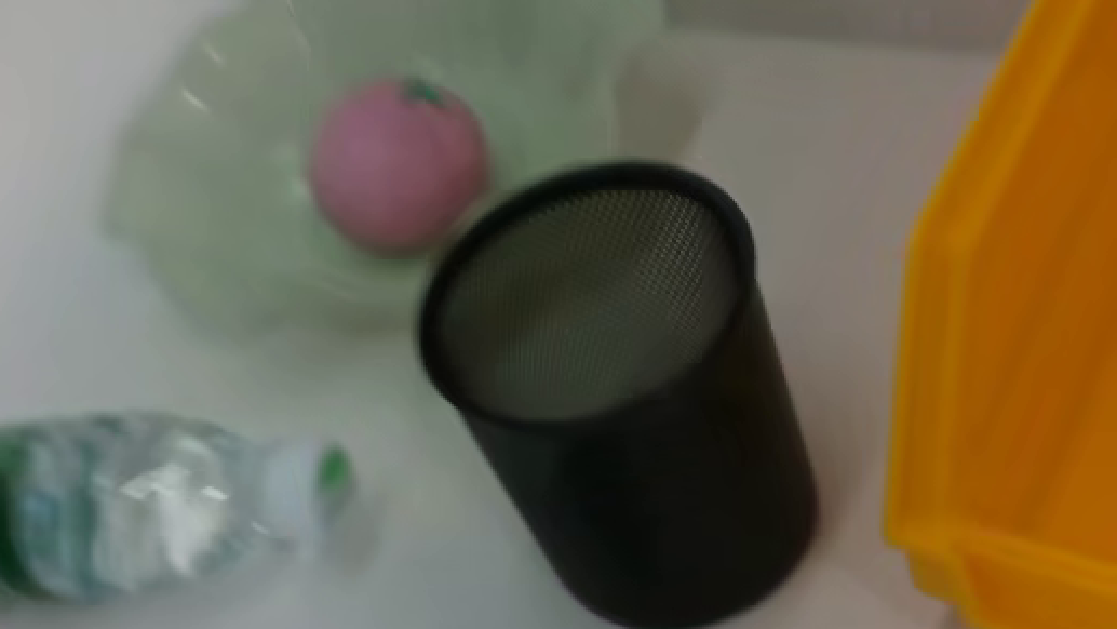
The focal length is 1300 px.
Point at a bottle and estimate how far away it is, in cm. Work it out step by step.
Pixel: (91, 509)
Opposite edges: (104, 416), (123, 592)
Apparent span = sqrt((123 - 104)^2 + (592 - 416)^2) = 177 px
Real span ≈ 5.6 cm
Depth = focal length * real span / apparent span = 1300 * 5.6 / 177 = 41.1 cm
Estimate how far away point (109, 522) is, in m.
0.41
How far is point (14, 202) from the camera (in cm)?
64.3
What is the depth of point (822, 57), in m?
0.49
